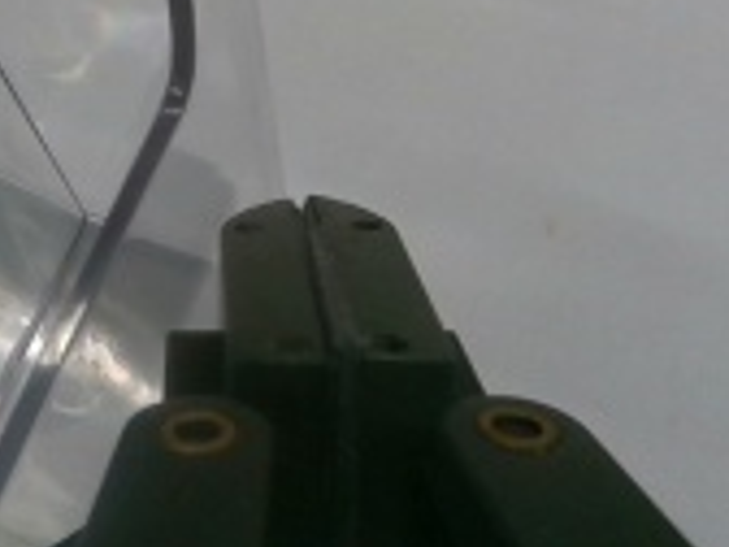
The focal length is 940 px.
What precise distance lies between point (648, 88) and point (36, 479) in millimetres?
124

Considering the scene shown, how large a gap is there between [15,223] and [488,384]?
87 mm

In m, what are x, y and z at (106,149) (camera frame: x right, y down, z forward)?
(-0.049, -0.023, 0.171)

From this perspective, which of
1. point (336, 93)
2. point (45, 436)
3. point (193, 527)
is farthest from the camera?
point (336, 93)

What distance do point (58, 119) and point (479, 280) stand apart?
84mm

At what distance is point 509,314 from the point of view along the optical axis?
0.518 ft

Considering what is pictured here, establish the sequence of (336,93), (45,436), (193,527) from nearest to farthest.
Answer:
(193,527), (45,436), (336,93)

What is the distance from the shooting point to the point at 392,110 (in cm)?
17.4

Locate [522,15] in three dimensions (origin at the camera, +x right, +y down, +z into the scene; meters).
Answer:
(0.029, -0.049, 0.182)

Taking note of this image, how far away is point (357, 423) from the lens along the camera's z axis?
8.1 cm

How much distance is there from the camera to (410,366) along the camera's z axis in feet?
0.267

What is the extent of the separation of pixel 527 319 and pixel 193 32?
0.275ft

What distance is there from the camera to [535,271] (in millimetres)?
161

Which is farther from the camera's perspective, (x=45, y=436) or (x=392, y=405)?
(x=45, y=436)

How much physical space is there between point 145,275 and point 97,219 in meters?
0.015

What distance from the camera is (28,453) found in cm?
14.5

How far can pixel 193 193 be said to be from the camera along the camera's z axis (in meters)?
0.167

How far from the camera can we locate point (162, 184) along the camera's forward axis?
0.168 m

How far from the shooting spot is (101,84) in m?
0.177

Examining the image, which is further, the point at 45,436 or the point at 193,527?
the point at 45,436

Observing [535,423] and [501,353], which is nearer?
[535,423]

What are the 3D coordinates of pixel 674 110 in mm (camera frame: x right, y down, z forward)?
(53, -29, 173)

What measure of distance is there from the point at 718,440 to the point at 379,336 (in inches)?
3.33
